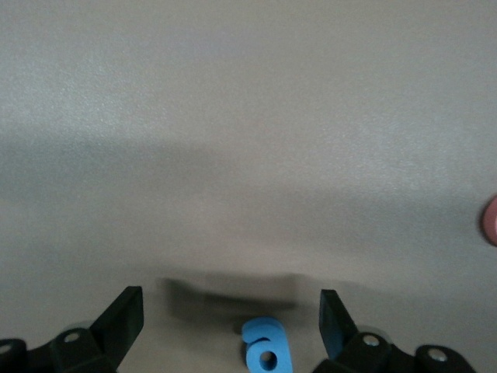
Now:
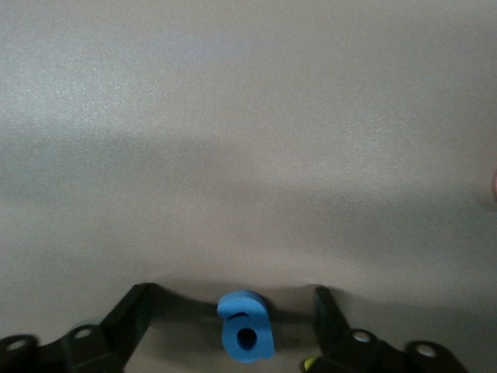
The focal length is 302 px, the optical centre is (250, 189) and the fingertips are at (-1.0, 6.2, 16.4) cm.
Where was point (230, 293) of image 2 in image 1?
[252, 318]
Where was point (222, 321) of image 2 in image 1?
[245, 343]
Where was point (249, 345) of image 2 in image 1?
[270, 366]
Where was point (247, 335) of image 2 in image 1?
[268, 358]
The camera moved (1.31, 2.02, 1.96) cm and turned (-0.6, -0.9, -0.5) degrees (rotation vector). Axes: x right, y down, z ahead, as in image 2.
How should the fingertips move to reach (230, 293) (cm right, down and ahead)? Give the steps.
Match in image 1: (252, 318)
Lens distortion: small
With the camera's turn undone = (252, 318) rotated by (0.6, 0.9, 0.5) degrees = (256, 314)
Parallax in x = 256 - 230 = 26 px
Pixels from centre = 256 - 250 = 6 px
Depth = (focal length × move right - pixels from centre × move ahead) / parallax = (302 × 1.31 - 6 × 1.96) / 26 = (395.62 - 11.76) / 26 = 383.86 / 26 = 14.8 cm
Right of the camera = (x - centre x) × depth / focal length = (230 - 250) × 14.8 / 302 = -1.0 cm
Down from the camera = (y - centre y) × depth / focal length = (293 - 189) × 14.8 / 302 = 5.1 cm
From the fingertips = (right, down, depth) - fingertips = (-1.0, 5.1, 14.8) - (-1.0, 6.2, 16.4) = (0.0, -1.1, -1.6) cm
Between the fingers? maybe
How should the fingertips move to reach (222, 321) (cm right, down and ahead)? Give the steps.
Match in image 1: (245, 343)
Lens distortion: small
With the camera's turn undone = (245, 343) rotated by (0.6, 0.9, 0.5) degrees = (248, 339)
Parallax in x = 248 - 222 = 26 px
Pixels from centre = 248 - 250 = -2 px
Depth = (focal length × move right - pixels from centre × move ahead) / parallax = (302 × 1.31 - (-2) × 1.96) / 26 = (395.62 - (-3.92)) / 26 = 399.54 / 26 = 15.4 cm
Right of the camera = (x - centre x) × depth / focal length = (222 - 250) × 15.4 / 302 = -1.4 cm
Down from the camera = (y - centre y) × depth / focal length = (321 - 189) × 15.4 / 302 = 6.7 cm
From the fingertips = (right, down, depth) - fingertips = (-1.4, 6.7, 15.4) - (-1.0, 6.2, 16.4) = (-0.4, 0.5, -1.0) cm
Between the fingers? yes
